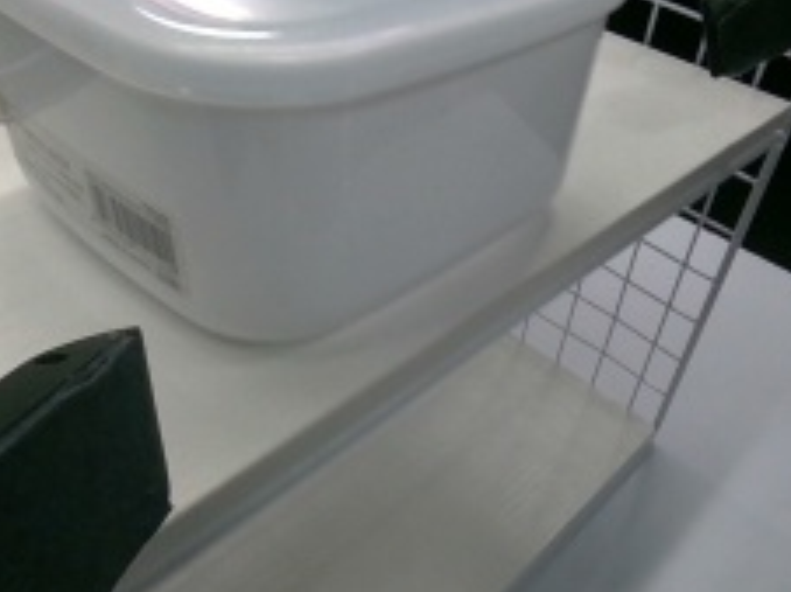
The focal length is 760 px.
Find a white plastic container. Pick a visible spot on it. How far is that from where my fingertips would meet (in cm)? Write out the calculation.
Where the fingertips would meet: at (526, 395), depth ~ 11.2 cm
White plastic container: at (292, 120), depth ~ 12.1 cm
Ahead = object depth - fingertip depth = 12.1 - 11.2 = 0.9 cm
Right of the fingertips ~ -3.6 cm
Down from the fingertips ~ -4.4 cm
Straight-line distance = sqrt(ahead**2 + right**2 + down**2) = sqrt(0.9**2 + (-3.6)**2 + (-4.4)**2) = 5.8 cm
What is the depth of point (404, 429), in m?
0.398
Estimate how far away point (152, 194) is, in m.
0.136
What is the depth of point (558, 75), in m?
0.169
